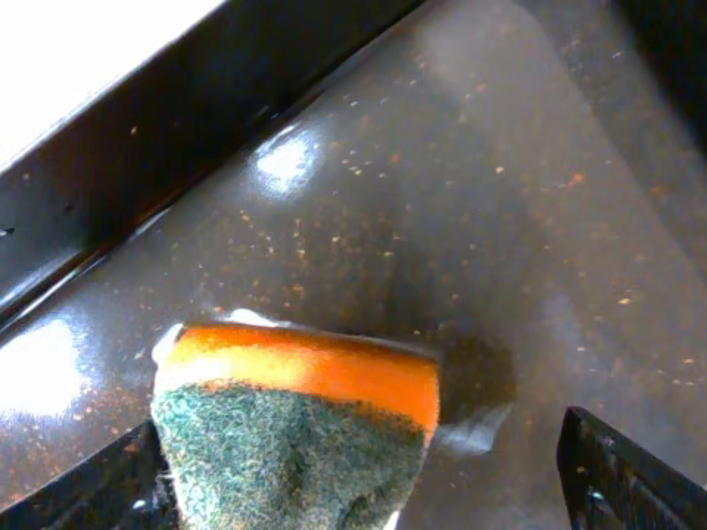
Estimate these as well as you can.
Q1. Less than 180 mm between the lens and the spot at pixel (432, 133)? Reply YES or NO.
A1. YES.

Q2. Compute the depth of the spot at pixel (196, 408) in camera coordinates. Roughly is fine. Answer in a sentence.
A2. The camera sees the spot at pixel (196, 408) at a depth of 85 mm.

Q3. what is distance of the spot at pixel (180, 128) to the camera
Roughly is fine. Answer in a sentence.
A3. The spot at pixel (180, 128) sits 91 mm from the camera.

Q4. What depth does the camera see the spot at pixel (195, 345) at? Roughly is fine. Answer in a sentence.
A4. The camera sees the spot at pixel (195, 345) at a depth of 90 mm.

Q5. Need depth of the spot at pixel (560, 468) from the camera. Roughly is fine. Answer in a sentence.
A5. The depth at the spot at pixel (560, 468) is 93 mm.

